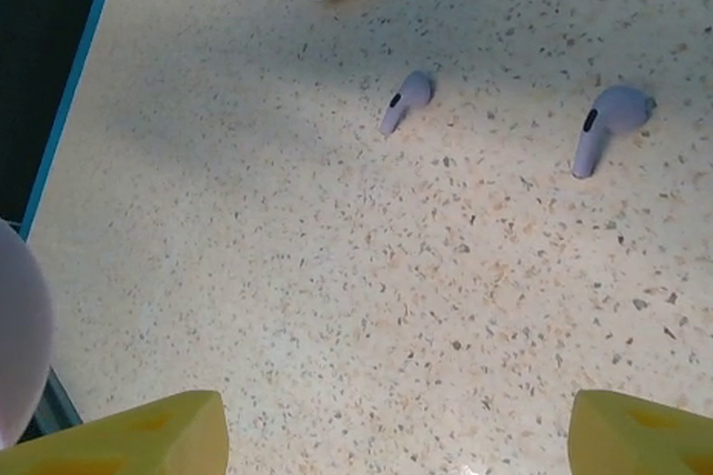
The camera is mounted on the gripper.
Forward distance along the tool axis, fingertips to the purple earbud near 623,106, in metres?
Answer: 0.116 metres
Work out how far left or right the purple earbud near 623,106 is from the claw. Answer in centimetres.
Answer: right by 7.3 centimetres
